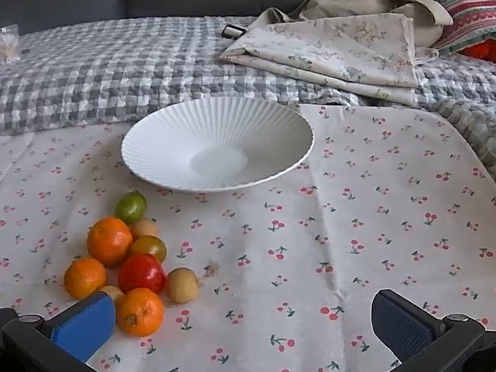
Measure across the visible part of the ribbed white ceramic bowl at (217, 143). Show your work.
True span ≈ 21.4 cm
Edges: (122, 159), (312, 129)
Apparent span = √((312 - 122)² + (159 - 129)²) = 192 px
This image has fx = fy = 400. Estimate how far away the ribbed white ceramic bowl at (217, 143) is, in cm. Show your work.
Depth = focal length · true span / apparent span = 400 · 21.4 / 192 = 44.6 cm
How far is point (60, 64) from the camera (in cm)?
59.9
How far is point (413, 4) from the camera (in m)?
0.62
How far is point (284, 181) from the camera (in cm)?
43.2
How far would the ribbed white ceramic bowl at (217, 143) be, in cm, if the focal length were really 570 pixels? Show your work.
Depth = focal length · true span / apparent span = 570 · 21.4 / 192 = 63.5 cm
